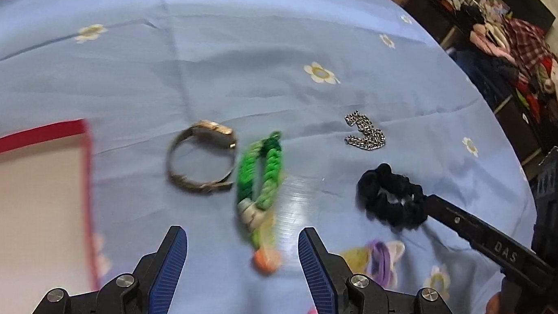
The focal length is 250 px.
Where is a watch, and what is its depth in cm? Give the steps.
Pixel: (221, 136)
Edge pixels: (167, 152), (235, 159)
Size in the image = sqrt((235 - 167)**2 + (159 - 152)**2) = 68 px
Real size ~ 5.8 cm
Distance = focal length * real size / size in the image = 250 * 5.8 / 68 = 21.3 cm
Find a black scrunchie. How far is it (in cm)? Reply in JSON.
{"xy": [409, 213], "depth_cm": 20.3}
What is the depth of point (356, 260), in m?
0.16
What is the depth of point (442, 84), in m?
0.42
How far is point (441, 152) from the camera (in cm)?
28.9
